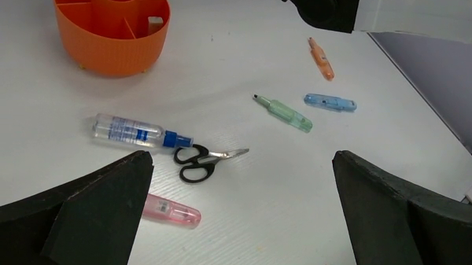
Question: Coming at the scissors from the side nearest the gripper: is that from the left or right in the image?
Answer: right

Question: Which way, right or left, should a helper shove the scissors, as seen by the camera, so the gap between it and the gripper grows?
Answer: left

